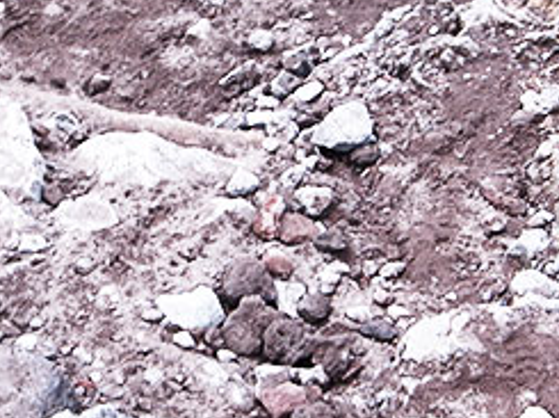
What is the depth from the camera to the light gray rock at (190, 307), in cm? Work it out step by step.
Edge pixels: (158, 309), (224, 309)
Physical size parallel to the image plane ≈ 24.2 cm
Size in the image = 224 - 158 = 66 px
Focal length ≈ 1020 px
Distance from the camera = focal length · physical size / size in the image = 1020 · 24.2 / 66 = 374.0 cm
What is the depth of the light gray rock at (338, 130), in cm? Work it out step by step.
Edge pixels: (310, 136), (375, 136)
Physical size parallel to the image plane ≈ 30.8 cm
Size in the image = 375 - 310 = 65 px
Distance from the camera = focal length · physical size / size in the image = 1020 · 30.8 / 65 = 483.3 cm
